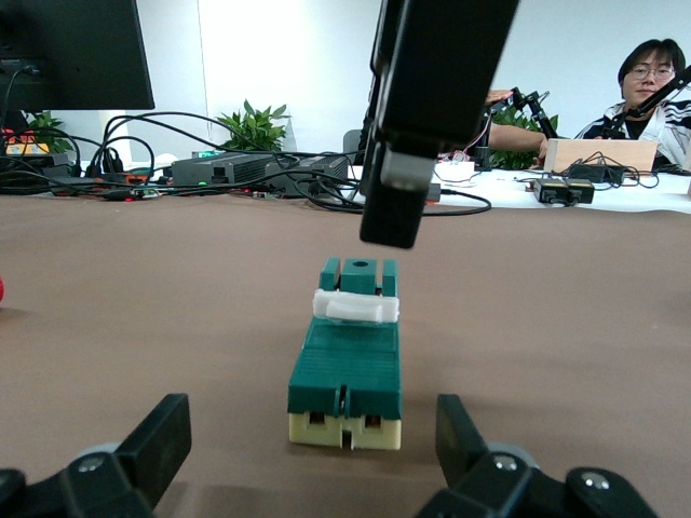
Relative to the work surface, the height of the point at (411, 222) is 9 centimeters.
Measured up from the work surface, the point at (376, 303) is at 5 centimeters.
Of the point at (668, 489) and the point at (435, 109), the point at (668, 489) is lower.
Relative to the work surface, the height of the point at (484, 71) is 14 centimeters.
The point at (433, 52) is 14 centimeters above the work surface.
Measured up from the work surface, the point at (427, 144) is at 12 centimeters.
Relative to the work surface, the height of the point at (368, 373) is 3 centimeters.
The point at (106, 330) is 0 centimeters above the work surface.
